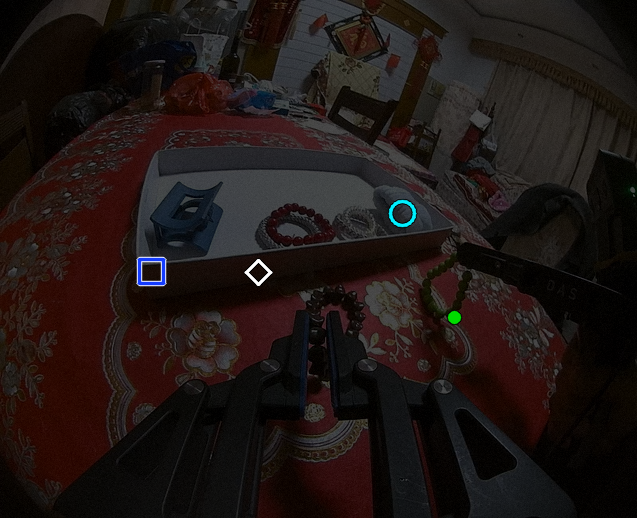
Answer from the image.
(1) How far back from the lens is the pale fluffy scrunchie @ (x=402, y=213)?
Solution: 0.272 metres
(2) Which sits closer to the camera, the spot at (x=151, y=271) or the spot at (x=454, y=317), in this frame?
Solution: The spot at (x=151, y=271)
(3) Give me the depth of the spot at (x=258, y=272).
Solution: 0.170 metres
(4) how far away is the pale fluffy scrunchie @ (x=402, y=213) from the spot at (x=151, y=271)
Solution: 0.257 metres
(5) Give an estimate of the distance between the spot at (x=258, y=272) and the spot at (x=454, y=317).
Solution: 0.186 metres
